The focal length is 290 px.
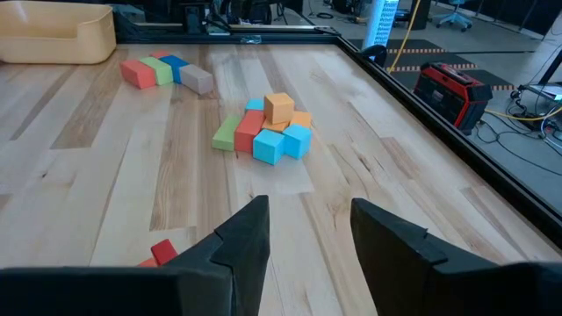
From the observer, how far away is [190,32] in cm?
68.7

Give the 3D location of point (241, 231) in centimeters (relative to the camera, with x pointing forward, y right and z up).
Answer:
(7.5, -1.2, -1.9)

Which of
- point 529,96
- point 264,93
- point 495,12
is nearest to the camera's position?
point 264,93

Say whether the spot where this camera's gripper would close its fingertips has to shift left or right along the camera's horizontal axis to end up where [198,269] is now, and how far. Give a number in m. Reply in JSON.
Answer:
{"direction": "left", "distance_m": 0.028}

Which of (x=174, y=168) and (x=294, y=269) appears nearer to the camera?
(x=294, y=269)

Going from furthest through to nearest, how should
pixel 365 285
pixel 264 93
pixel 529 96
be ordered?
pixel 529 96
pixel 264 93
pixel 365 285

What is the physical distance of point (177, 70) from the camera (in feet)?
1.65

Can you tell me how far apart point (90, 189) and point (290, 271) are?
9.07 inches

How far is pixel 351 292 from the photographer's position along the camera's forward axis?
238mm

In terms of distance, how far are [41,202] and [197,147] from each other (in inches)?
6.65

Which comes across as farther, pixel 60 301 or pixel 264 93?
pixel 264 93

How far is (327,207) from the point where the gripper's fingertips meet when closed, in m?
0.21

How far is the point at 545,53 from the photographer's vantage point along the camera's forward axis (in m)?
3.77

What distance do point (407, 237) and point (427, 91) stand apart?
7.675 ft

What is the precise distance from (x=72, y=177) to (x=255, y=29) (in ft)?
1.94

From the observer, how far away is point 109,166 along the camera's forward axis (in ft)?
1.09

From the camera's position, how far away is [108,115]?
417 millimetres

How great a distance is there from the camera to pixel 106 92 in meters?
0.47

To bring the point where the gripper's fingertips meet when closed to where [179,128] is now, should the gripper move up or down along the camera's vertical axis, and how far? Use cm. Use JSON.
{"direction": "up", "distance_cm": 6.3}

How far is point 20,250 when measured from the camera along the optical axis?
243 mm

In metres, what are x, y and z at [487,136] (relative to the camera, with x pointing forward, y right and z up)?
(2.200, 1.573, 0.184)

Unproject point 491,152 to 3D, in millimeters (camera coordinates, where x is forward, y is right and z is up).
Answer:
(2032, 1479, 56)

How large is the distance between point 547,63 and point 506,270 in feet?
15.56

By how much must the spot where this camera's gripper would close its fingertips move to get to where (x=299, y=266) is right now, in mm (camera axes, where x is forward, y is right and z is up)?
(144, 2, -76)

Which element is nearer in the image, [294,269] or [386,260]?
[386,260]

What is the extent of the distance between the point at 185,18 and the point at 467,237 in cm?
70.3

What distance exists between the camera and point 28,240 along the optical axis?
0.25 metres
